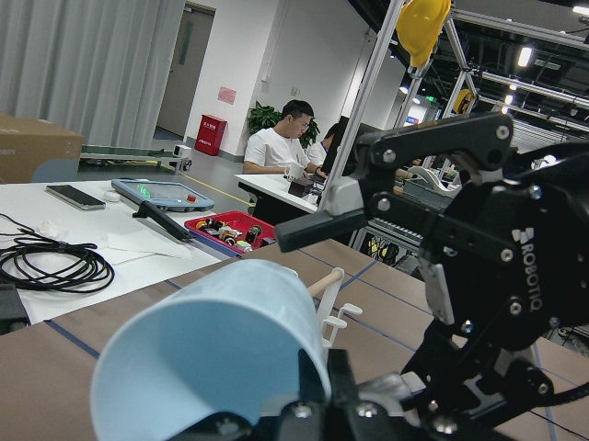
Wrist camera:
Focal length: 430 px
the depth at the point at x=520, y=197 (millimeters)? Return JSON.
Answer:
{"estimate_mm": 176}
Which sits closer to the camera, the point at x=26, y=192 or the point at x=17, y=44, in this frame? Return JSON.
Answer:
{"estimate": "point at x=26, y=192"}
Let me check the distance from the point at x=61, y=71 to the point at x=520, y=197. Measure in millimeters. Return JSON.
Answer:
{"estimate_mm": 4057}
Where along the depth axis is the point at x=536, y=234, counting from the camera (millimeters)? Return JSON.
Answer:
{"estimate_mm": 178}
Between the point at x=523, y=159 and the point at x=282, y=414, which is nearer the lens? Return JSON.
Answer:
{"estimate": "point at x=282, y=414"}
